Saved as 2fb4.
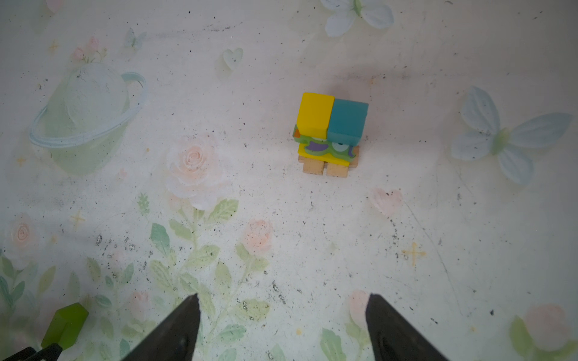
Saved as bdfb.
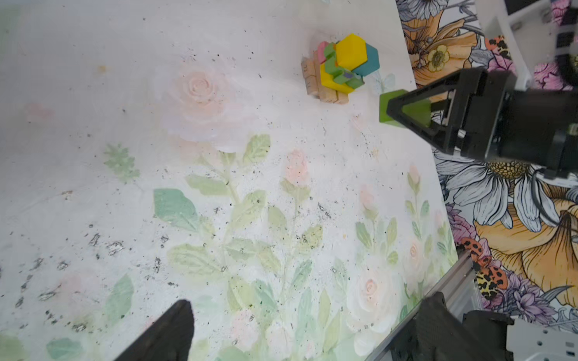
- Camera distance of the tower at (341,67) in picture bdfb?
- approximately 36.1 centimetres
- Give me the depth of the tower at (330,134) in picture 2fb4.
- approximately 19.2 centimetres
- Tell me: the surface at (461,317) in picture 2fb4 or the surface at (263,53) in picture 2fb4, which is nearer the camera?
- the surface at (461,317) in picture 2fb4
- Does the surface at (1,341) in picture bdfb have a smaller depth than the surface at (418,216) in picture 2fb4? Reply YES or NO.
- YES
